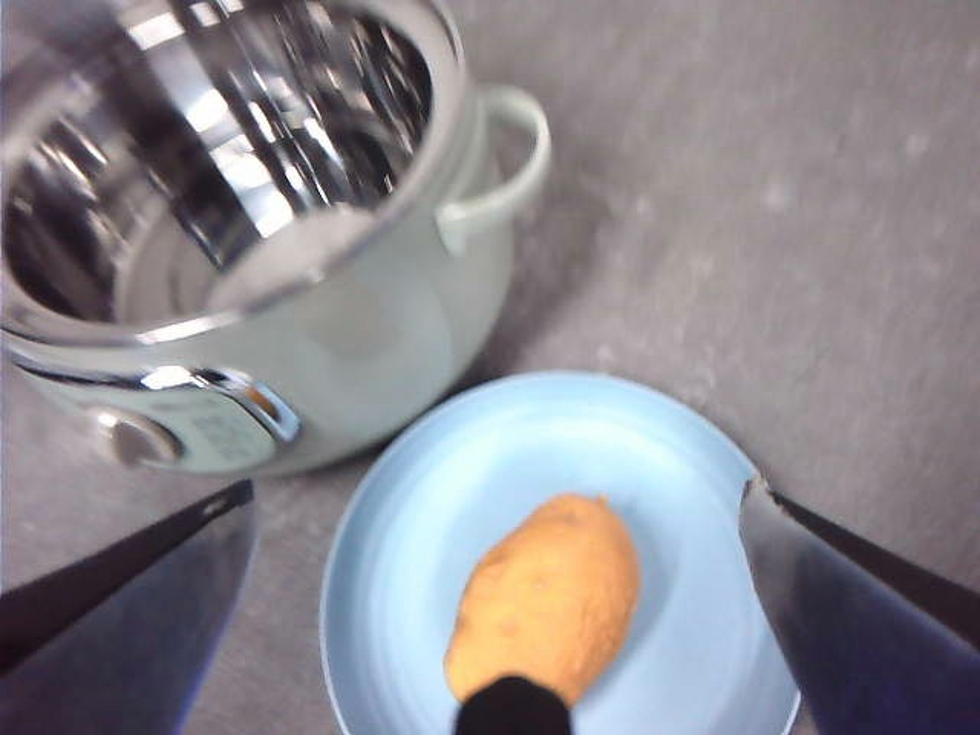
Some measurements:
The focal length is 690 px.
> What's the grasp width for the potato located at (550, 599) in m?
0.063
> the plate located at (446, 507) or the potato located at (550, 599) nearer to camera
potato
> Checking: how far is the steamer located at (231, 184) from my camera right now in m?
0.396
